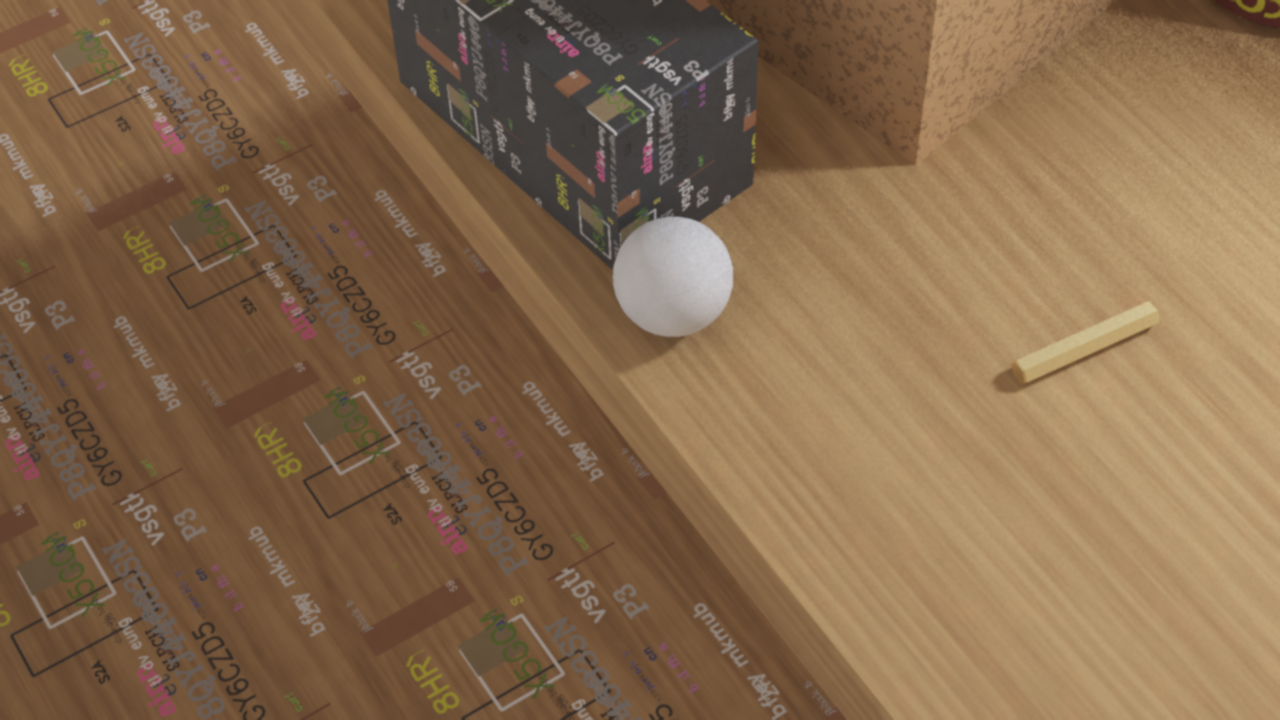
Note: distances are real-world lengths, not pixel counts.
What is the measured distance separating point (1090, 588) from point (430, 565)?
0.95m

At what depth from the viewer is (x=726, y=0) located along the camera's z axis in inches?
30.81

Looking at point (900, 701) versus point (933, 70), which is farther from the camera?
point (933, 70)

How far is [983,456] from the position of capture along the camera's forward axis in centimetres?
68.2

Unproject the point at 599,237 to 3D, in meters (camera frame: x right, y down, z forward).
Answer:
(-0.014, -0.042, 0.722)

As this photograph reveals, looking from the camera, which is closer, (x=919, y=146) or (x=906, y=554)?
(x=906, y=554)

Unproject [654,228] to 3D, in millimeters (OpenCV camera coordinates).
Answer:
(5, -43, 691)

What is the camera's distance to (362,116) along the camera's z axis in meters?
1.82

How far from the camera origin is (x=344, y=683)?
4.907 feet

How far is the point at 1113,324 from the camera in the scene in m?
0.70

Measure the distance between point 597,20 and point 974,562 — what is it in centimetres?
21.5

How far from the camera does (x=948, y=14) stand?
70.3 cm

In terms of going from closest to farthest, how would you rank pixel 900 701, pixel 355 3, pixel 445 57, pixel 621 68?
1. pixel 900 701
2. pixel 621 68
3. pixel 445 57
4. pixel 355 3

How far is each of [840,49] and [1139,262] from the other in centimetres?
12.8

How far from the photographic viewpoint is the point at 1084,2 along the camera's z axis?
78.1cm

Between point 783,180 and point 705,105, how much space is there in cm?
6.7

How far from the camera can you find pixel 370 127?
1.81 m

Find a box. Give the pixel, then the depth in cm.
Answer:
[592, 102], 67.7 cm
